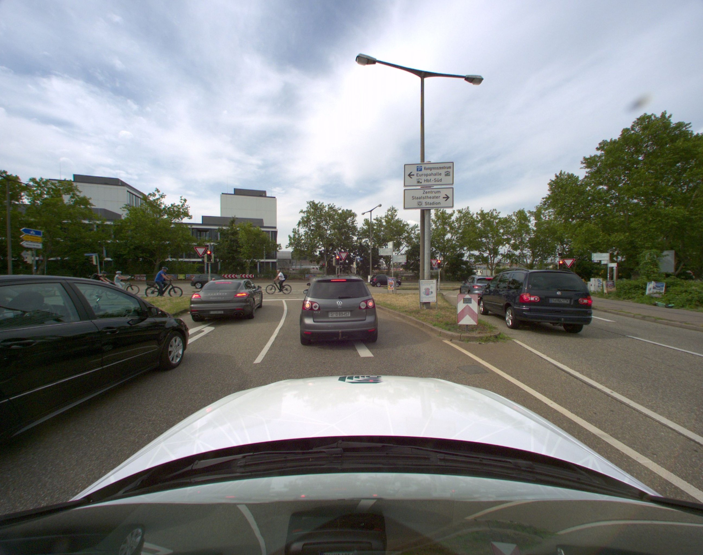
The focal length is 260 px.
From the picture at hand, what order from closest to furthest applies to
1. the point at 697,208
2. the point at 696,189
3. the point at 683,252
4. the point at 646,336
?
the point at 646,336, the point at 697,208, the point at 696,189, the point at 683,252

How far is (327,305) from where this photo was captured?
5.46 m

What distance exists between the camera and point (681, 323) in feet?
29.4

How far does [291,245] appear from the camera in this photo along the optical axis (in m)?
43.1

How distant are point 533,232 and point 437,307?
62406mm

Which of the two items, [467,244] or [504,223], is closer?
[504,223]

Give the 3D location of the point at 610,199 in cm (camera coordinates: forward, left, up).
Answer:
(3741, -3614, 1077)

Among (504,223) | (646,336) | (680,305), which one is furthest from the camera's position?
(504,223)

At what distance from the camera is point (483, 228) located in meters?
55.1

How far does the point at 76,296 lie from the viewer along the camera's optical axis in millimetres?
2966

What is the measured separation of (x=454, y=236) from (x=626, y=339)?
153 feet

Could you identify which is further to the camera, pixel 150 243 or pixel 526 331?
pixel 150 243

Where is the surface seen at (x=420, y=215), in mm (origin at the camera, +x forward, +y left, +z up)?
(11057, -2706, 2492)

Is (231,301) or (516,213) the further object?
(516,213)

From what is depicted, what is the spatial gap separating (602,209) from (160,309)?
1721 inches

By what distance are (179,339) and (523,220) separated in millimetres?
67090

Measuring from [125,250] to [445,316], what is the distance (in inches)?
1660

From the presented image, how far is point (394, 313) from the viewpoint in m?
10.0

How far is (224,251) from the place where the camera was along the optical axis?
137ft

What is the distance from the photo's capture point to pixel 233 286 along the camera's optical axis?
9.32 metres

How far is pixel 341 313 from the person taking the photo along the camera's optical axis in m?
5.60

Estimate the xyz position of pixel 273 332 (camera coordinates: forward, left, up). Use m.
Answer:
(7.09, 2.24, -1.52)

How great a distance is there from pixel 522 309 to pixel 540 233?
192ft
